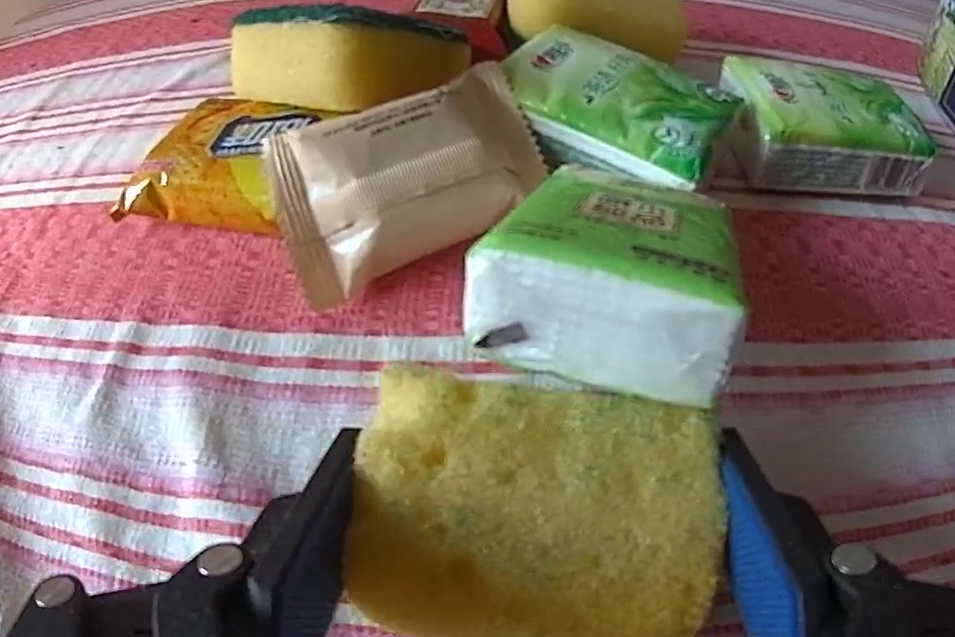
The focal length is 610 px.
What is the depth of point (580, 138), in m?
0.162
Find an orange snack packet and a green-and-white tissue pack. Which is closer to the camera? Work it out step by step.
Orange snack packet: at (207, 163), depth ≈ 15.4 cm
Green-and-white tissue pack: at (614, 282), depth ≈ 9.8 cm
Depths: 9.8 < 15.4
Closer: green-and-white tissue pack
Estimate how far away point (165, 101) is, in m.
0.201
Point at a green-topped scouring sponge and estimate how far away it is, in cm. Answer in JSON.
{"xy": [346, 59], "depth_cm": 14.4}
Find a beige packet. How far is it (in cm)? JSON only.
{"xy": [396, 183], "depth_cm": 14.4}
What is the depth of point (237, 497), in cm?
11.5
